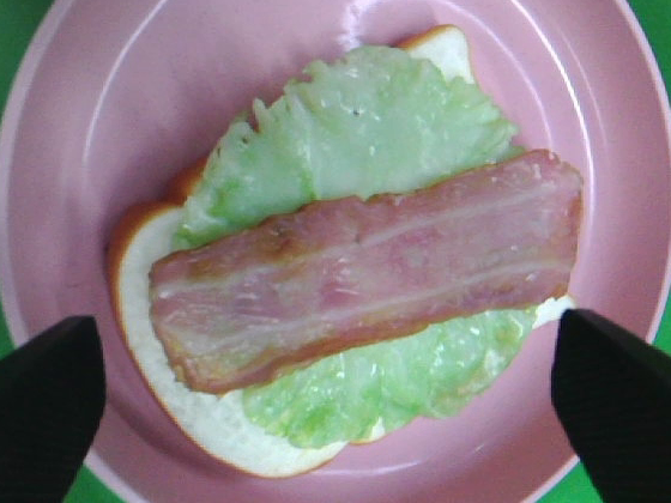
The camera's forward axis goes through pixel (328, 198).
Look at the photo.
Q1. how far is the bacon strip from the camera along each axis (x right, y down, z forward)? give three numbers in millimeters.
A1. (2, 22, 168)

